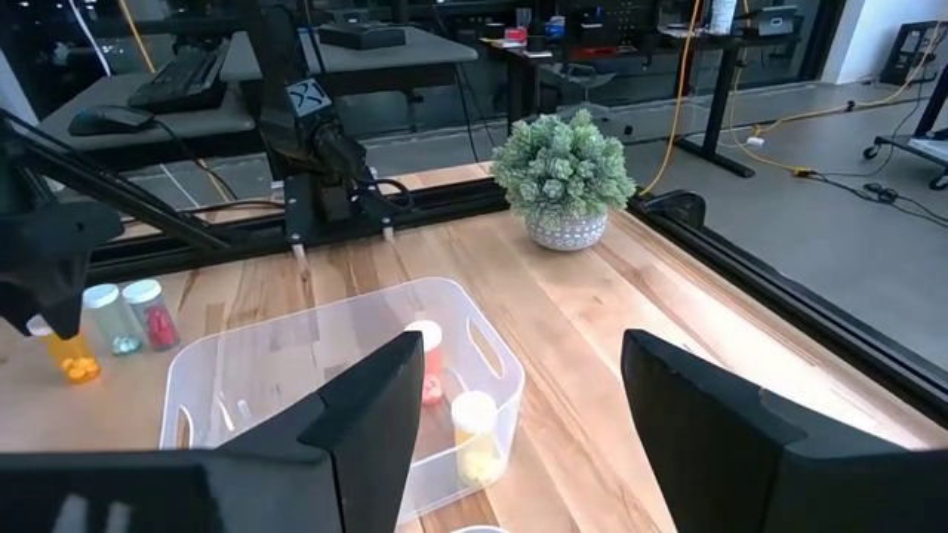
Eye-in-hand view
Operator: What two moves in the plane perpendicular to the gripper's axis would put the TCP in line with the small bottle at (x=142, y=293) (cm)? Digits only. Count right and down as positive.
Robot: (-29, 10)
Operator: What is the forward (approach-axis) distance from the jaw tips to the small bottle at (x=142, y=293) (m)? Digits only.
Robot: 0.26
